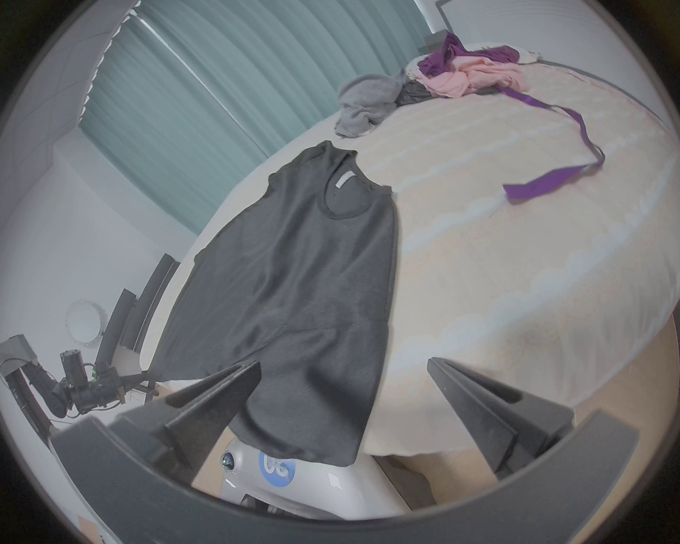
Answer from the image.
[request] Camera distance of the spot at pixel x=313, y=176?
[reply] 30.7 cm
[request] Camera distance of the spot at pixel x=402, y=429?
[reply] 7.6 cm
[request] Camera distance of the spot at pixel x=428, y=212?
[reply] 14.0 cm
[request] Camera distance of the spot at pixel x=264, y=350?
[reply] 14.5 cm
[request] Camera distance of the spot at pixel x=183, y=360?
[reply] 23.0 cm
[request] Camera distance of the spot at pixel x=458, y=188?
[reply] 13.6 cm
